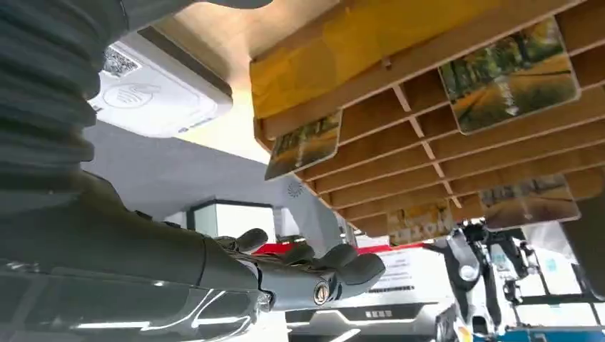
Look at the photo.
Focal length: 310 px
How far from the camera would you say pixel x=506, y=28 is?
It's roughly 147 mm from the lens.
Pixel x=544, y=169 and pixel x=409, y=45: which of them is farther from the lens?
I'd go with pixel x=544, y=169.
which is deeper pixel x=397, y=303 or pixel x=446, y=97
pixel x=397, y=303
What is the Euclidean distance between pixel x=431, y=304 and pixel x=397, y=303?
Close to 789 mm.
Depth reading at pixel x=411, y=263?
Somewhere near 7416 mm.
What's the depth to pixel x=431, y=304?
It's about 6987 mm away.
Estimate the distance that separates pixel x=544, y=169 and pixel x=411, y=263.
The distance is about 7899 mm.
